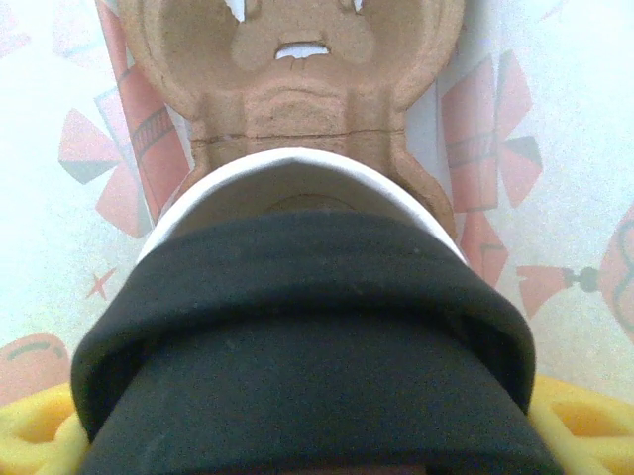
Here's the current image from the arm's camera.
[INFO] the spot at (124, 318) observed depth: 6 cm
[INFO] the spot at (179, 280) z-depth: 6 cm
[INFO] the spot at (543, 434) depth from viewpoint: 6 cm
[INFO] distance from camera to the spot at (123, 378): 7 cm
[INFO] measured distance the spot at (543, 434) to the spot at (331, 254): 4 cm
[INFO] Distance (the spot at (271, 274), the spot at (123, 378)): 3 cm
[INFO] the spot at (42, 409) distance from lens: 7 cm
